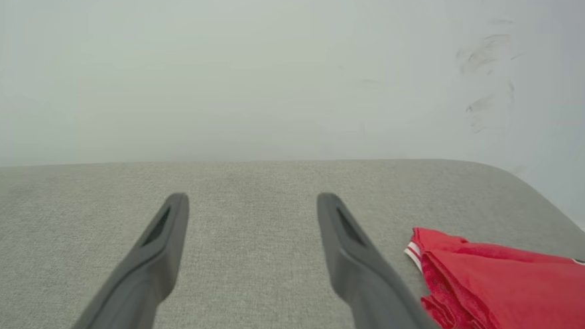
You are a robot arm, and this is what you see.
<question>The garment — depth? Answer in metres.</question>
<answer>0.231</answer>
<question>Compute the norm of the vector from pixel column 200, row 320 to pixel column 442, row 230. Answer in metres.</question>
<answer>0.256</answer>
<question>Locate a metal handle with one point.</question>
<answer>Metal handle not visible.</answer>
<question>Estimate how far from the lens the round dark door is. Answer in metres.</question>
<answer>Round dark door not visible.</answer>
